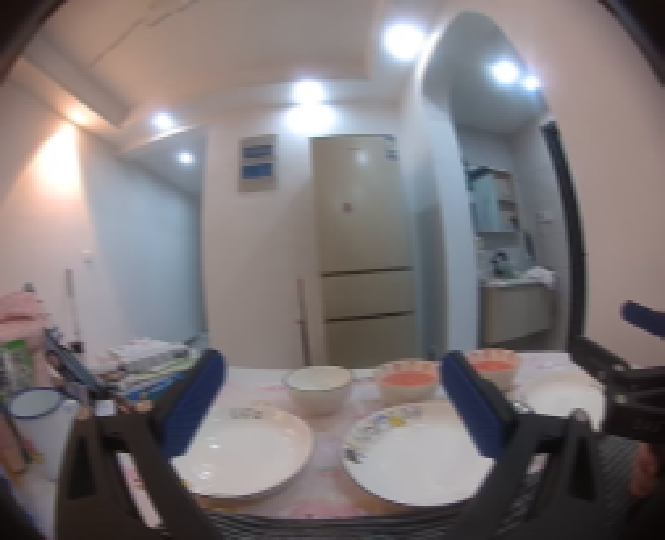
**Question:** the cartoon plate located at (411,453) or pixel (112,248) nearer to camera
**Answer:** The cartoon plate located at (411,453)

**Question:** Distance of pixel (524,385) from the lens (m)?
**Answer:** About 0.296 m

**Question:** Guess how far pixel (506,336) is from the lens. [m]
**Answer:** About 1.464 m

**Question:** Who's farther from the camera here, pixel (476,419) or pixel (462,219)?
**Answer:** Pixel (462,219)

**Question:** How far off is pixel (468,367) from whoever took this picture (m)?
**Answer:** About 0.084 m

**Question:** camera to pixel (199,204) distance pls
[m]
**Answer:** About 3.823 m

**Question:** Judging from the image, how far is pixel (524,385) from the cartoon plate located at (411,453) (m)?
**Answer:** About 0.224 m

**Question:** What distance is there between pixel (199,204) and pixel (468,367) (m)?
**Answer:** About 4.563 m

